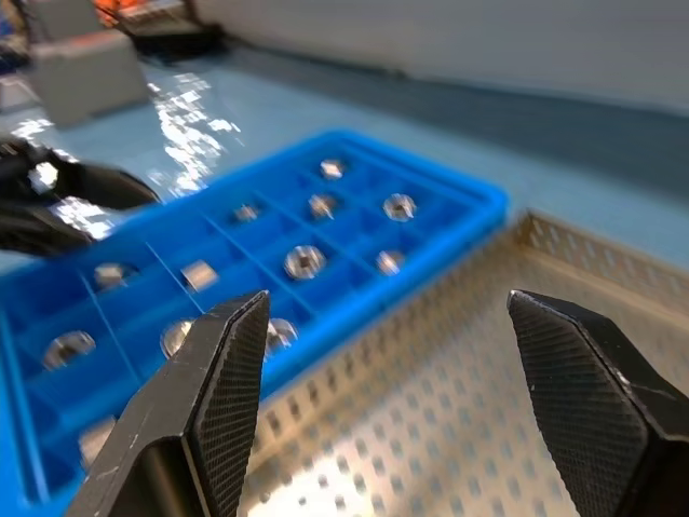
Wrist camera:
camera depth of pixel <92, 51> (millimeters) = 757
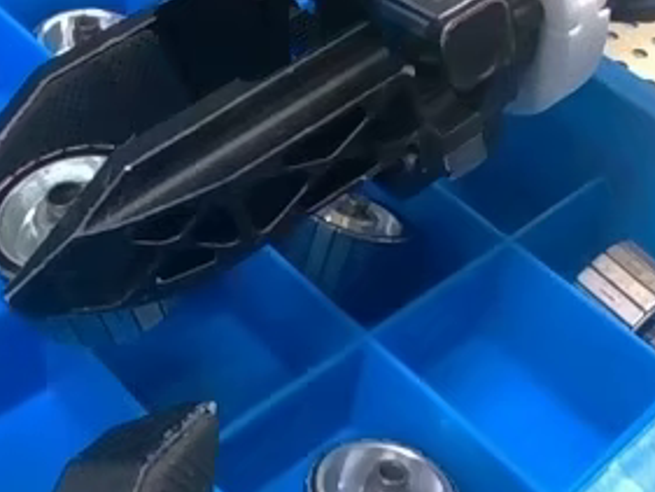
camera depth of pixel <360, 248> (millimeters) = 236
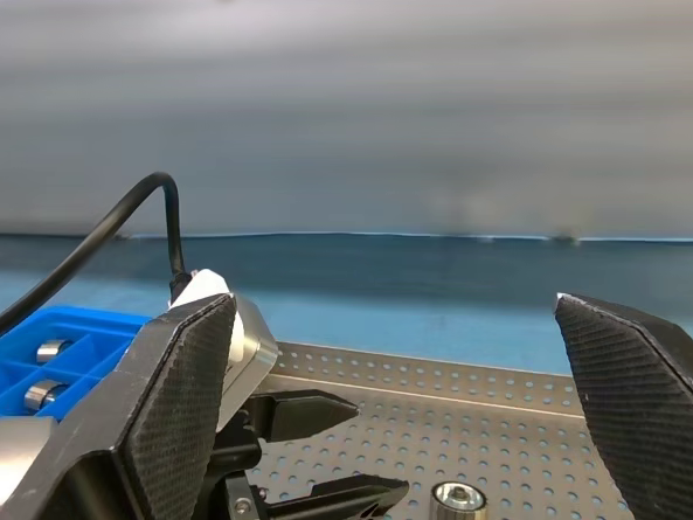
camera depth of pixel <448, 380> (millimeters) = 399
